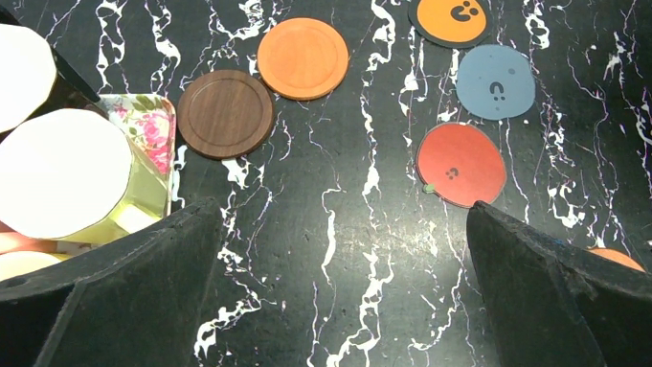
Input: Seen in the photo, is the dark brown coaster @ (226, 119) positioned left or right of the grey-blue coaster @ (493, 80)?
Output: left
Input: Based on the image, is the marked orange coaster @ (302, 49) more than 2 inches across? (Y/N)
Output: Y
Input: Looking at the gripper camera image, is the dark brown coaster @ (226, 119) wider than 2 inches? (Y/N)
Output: Y
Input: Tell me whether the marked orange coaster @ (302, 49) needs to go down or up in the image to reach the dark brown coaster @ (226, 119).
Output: down
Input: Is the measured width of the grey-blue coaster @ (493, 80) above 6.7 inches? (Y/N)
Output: N
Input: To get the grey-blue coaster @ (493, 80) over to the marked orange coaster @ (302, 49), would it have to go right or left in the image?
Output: left
